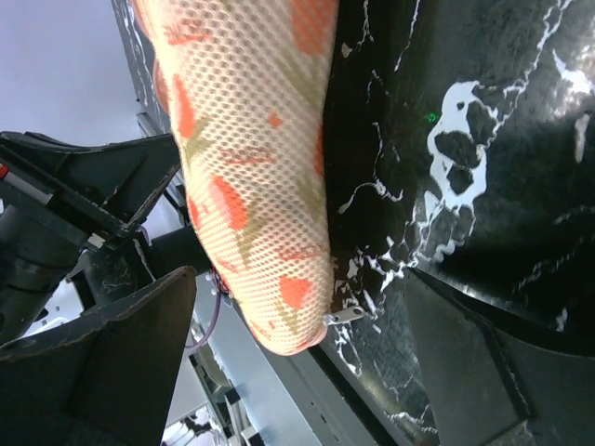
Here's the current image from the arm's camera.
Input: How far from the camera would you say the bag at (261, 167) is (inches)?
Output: I'd say 5.7 in.
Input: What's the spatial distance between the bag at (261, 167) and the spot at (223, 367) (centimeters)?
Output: Around 74.6 cm, point to point.
